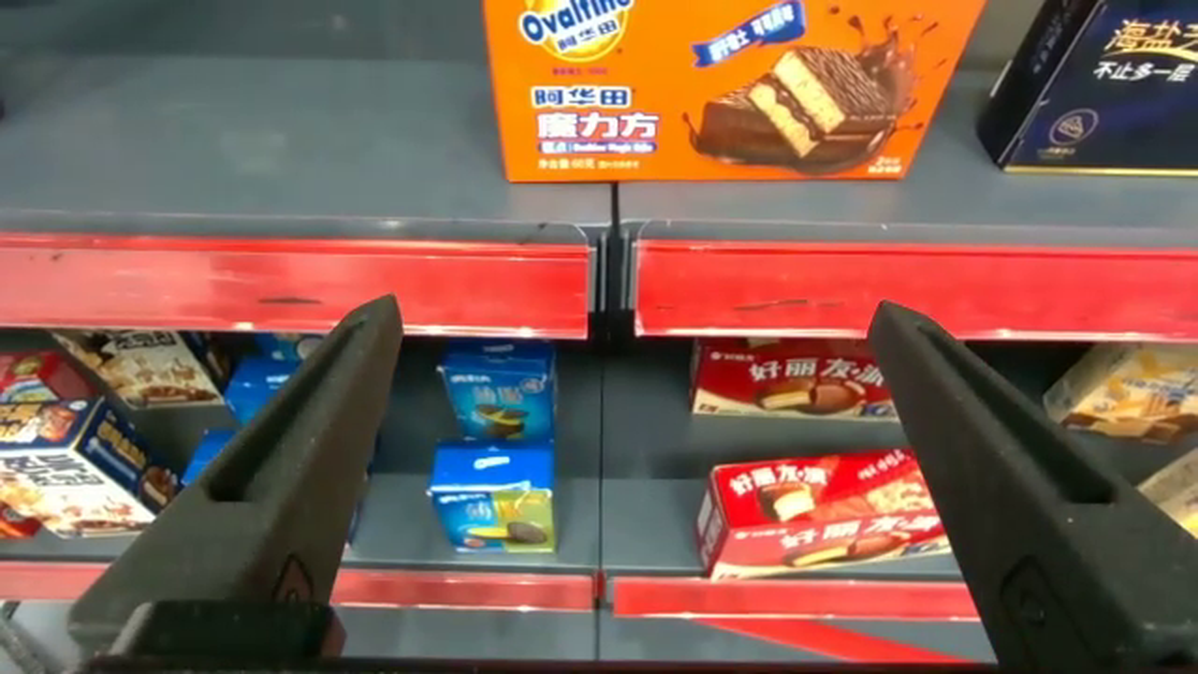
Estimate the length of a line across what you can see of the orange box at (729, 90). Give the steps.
True size ≈ 17.0 cm
Opposite edges: (495, 90), (942, 90)
Size in pixels = 942 - 495 = 447 px
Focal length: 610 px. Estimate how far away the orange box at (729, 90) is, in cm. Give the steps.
Distance from the camera = focal length * true size / size in pixels = 610 * 17.0 / 447 = 23.2 cm
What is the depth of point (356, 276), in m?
0.252
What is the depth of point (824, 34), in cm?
21.7
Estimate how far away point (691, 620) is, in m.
0.597
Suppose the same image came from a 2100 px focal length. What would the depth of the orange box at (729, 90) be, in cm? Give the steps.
Distance from the camera = focal length * true size / size in pixels = 2100 * 17.0 / 447 = 79.9 cm
